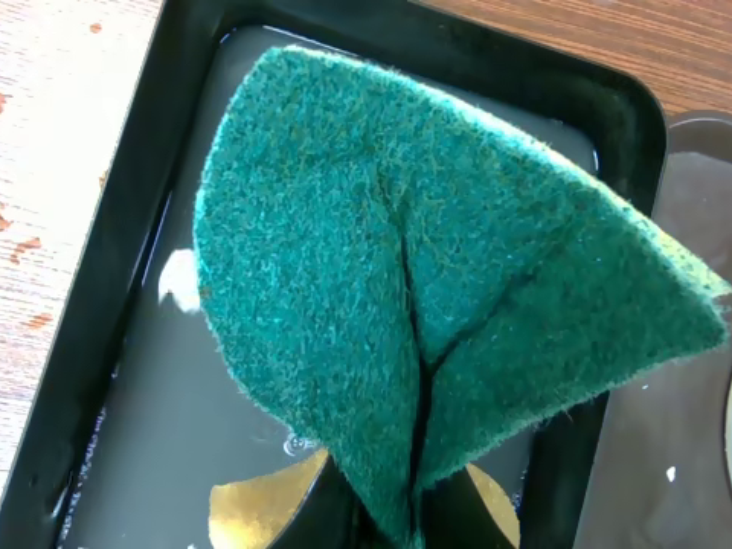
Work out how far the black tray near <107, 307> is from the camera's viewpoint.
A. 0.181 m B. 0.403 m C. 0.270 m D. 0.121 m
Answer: A
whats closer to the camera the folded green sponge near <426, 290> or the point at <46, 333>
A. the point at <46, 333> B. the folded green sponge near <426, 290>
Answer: B
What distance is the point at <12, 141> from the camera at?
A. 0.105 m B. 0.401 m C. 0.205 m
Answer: C
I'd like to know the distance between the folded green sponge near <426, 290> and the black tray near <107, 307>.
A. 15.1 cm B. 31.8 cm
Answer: A
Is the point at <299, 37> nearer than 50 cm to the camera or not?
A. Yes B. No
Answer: A
